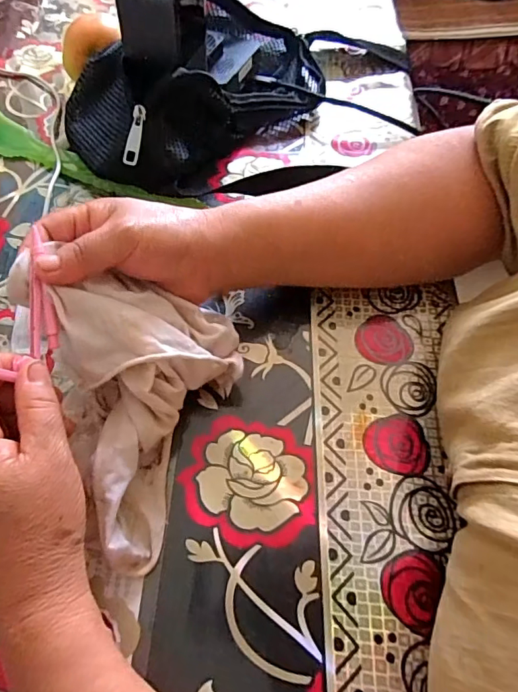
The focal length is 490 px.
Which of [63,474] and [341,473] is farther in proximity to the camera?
[341,473]

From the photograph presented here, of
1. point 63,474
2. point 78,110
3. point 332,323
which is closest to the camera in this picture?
point 63,474

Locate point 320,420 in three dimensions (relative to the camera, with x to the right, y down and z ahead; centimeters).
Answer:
(3.5, 4.5, 31.7)

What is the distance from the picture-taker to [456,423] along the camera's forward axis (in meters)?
0.275

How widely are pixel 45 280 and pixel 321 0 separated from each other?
19.72 inches

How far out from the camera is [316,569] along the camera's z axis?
0.279m

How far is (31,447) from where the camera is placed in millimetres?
213

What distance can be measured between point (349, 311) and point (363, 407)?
7.1 cm

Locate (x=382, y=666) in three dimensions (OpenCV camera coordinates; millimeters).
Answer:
(56, 155, 260)

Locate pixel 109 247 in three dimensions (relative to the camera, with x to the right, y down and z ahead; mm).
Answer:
(-84, -54, 254)

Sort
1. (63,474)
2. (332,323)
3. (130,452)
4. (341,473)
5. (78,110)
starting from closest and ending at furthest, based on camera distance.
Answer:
(63,474)
(130,452)
(341,473)
(332,323)
(78,110)

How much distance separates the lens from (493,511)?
0.224 m

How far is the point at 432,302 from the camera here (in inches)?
14.20

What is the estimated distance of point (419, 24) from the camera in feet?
2.741

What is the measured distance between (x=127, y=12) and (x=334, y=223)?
21.4cm

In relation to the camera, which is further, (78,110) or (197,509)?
(78,110)

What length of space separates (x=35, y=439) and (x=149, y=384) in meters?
0.071

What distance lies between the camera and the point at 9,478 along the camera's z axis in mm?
201

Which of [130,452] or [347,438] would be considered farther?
[347,438]

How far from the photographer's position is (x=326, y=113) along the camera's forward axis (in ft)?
1.455

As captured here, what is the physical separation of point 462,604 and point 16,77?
0.560m

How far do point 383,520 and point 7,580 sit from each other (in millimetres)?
197

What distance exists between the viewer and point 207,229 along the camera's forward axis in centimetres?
28.1
